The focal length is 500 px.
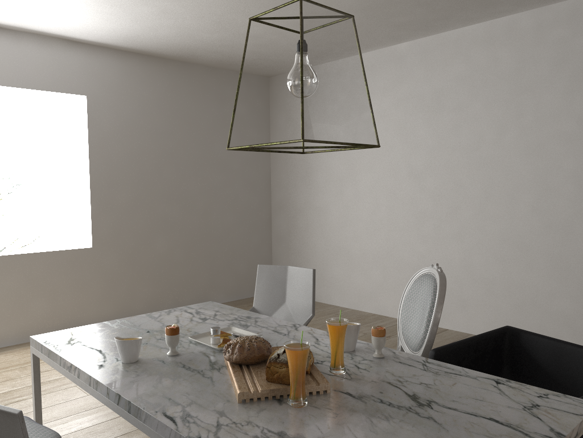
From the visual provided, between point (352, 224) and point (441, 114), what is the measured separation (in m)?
1.31

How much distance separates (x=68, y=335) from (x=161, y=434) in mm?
966

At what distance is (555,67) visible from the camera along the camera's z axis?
3416 millimetres

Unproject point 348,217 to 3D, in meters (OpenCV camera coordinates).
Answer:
(0.54, -0.01, 4.81)

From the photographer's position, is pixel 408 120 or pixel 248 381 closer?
pixel 248 381

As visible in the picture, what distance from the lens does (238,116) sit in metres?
5.26

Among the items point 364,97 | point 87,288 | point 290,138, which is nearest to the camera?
point 364,97

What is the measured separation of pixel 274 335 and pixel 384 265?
270 centimetres

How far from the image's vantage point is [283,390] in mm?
1384

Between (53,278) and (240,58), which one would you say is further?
(240,58)

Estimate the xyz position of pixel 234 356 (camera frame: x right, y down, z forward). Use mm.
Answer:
(-174, 423, 1554)

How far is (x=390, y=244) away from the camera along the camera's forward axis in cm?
448

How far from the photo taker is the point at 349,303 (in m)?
4.86

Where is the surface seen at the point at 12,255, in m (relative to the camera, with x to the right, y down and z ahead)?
(-2.12, 0.28, 3.83)

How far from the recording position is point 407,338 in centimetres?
216

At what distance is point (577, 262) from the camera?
11.1 ft

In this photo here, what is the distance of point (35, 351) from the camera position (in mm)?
1973

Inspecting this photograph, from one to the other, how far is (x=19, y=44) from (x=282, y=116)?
2.54 metres

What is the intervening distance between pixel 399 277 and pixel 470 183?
1037 millimetres

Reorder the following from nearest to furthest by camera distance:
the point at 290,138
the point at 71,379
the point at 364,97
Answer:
the point at 364,97, the point at 71,379, the point at 290,138

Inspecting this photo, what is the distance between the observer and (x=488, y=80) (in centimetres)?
376

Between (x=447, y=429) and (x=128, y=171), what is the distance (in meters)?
3.83

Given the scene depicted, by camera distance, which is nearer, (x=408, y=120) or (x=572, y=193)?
(x=572, y=193)
